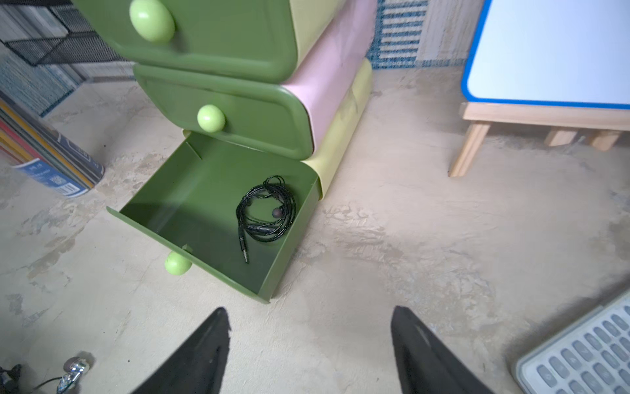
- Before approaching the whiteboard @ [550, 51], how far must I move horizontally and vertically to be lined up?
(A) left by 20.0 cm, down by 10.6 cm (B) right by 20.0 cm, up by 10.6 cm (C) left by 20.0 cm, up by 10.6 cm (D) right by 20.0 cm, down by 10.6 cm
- (B)
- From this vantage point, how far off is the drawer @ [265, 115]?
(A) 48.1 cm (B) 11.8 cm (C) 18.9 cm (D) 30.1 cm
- (C)
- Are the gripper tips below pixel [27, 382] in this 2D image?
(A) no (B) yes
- (A)
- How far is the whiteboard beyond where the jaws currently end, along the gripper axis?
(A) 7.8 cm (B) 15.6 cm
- (B)
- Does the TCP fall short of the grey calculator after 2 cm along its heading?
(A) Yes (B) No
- (A)
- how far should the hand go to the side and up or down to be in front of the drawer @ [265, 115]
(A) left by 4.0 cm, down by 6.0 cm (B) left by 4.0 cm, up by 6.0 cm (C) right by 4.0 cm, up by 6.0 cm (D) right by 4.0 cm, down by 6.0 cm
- (B)
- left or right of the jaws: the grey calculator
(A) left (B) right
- (B)
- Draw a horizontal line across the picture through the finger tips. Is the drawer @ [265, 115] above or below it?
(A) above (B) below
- (A)
